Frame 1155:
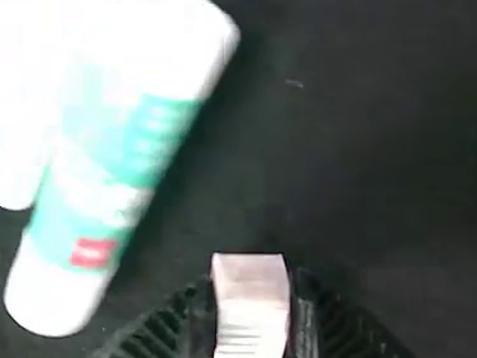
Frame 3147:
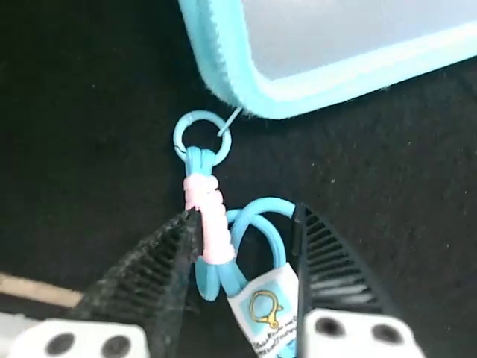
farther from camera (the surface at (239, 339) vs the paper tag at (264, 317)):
surface at (239, 339)
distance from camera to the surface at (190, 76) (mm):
138
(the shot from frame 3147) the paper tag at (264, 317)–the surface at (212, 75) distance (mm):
101
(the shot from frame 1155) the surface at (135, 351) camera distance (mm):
105
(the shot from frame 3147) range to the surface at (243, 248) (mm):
160
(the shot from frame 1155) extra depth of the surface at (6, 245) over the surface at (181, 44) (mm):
46
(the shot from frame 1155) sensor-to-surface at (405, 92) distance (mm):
113
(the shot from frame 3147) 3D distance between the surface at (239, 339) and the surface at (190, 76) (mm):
128
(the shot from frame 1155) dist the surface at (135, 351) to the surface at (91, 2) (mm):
64
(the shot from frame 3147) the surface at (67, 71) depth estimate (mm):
126
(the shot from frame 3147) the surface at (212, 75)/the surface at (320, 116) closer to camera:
surface at (212, 75)
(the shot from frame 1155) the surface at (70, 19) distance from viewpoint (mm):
111
